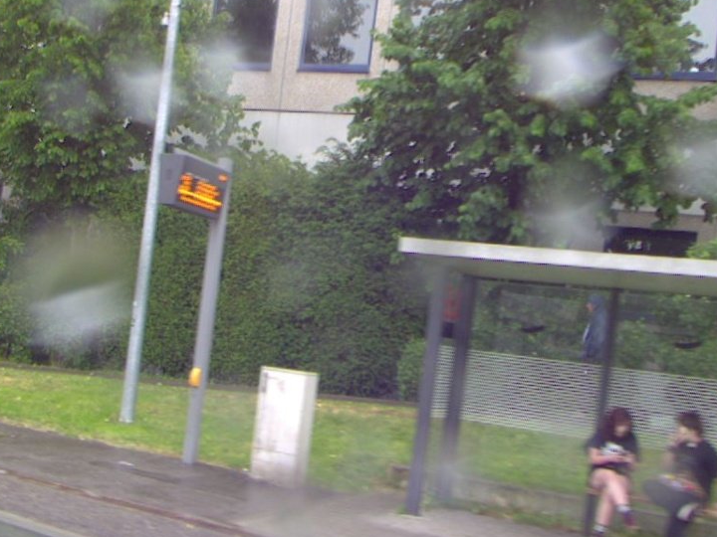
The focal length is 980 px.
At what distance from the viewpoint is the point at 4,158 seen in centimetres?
1965

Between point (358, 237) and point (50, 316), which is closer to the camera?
point (358, 237)

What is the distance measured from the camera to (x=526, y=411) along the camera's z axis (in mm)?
9902

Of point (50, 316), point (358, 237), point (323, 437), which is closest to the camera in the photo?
point (323, 437)

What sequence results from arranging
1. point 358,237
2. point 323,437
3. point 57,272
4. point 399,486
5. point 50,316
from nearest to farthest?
point 399,486, point 323,437, point 358,237, point 50,316, point 57,272

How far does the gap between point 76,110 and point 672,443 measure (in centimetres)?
1353

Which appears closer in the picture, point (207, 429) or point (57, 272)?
point (207, 429)

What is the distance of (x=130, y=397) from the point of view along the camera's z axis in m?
12.6

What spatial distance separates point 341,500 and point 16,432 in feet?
15.0

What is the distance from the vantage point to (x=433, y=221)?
1715cm

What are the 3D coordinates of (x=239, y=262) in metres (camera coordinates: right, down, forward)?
(-2.15, -0.09, 17.65)

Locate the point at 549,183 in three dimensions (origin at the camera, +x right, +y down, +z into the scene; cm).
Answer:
(292, -123, 1546)

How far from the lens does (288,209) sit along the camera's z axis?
17585 mm

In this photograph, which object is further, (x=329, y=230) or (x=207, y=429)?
(x=329, y=230)

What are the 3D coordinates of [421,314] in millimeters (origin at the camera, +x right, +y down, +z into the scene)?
(1080, 785, 17069)

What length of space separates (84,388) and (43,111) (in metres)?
6.61

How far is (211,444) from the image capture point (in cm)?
1192

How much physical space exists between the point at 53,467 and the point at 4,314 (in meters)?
10.7

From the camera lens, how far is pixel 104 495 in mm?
8408

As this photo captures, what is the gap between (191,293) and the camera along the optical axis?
17873mm

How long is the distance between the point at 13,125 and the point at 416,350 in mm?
8564

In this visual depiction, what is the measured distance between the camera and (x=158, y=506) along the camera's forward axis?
8176 mm

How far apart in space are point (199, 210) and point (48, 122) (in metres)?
9.84
